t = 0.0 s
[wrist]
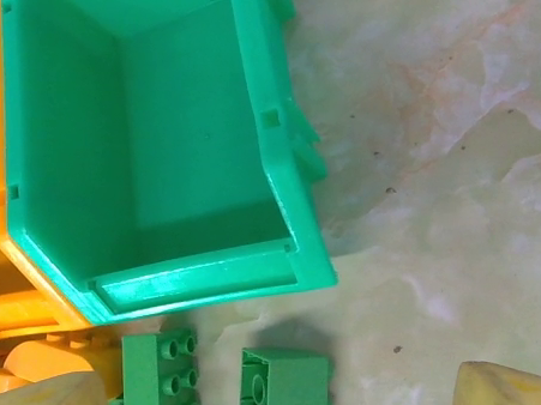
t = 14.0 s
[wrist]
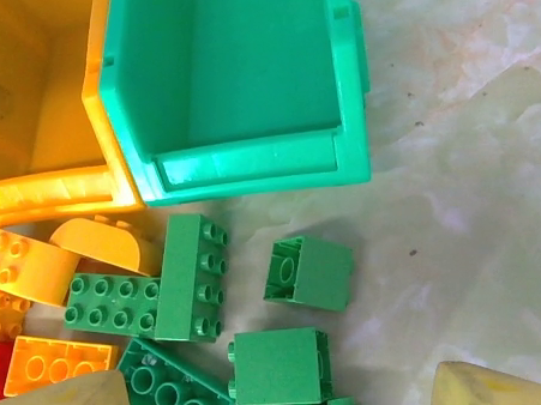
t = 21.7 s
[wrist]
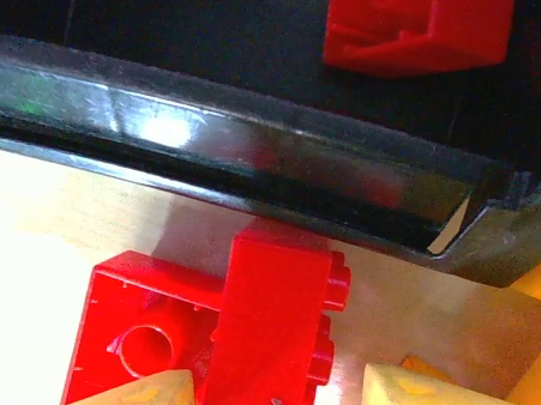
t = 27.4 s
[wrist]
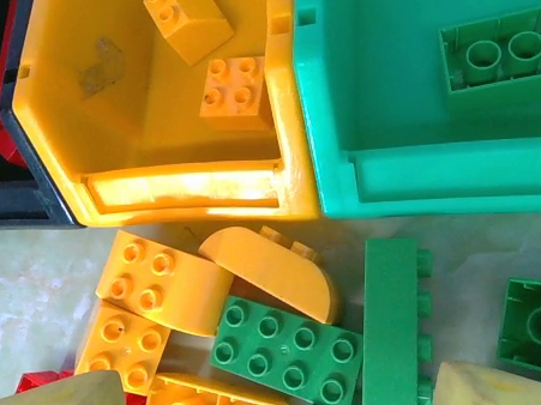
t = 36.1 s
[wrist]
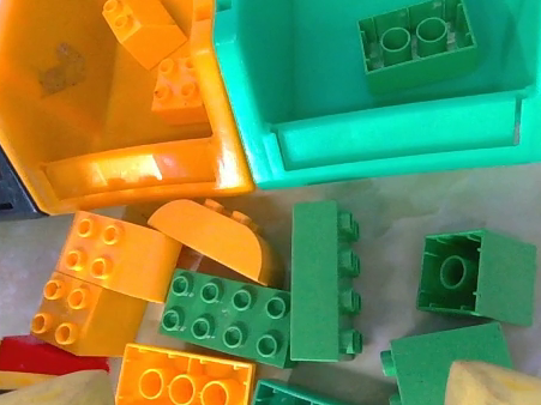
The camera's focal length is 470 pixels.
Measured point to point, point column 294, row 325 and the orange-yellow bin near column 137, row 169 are 4.1 in apart.
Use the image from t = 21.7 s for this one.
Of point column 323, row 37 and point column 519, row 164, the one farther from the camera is point column 323, row 37.
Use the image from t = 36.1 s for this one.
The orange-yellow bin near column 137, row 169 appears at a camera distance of 8.7 in.
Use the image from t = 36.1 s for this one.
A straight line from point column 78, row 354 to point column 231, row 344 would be 2.8 in long.
